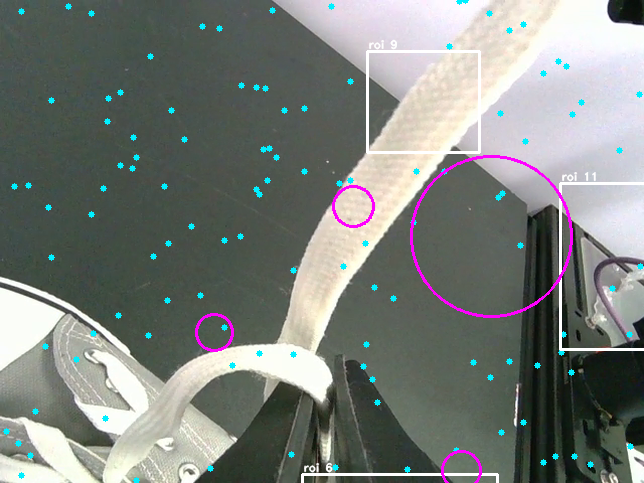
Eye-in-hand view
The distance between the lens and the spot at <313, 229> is thirty-four centimetres.
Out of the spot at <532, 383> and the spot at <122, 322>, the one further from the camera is the spot at <532, 383>.
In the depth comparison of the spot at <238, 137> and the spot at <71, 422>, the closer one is the spot at <71, 422>.
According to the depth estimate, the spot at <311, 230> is thirty-four centimetres from the camera.
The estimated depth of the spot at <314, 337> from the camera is nine centimetres.
